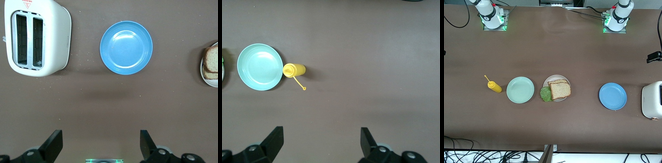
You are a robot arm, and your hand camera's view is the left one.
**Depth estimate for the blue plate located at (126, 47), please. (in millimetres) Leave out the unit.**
512

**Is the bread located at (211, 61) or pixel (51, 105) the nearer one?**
bread located at (211, 61)

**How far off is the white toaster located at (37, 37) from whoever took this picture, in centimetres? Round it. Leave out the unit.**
37

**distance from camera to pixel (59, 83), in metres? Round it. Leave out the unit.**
0.55

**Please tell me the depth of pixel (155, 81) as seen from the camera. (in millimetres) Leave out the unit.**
562

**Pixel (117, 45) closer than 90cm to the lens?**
Yes

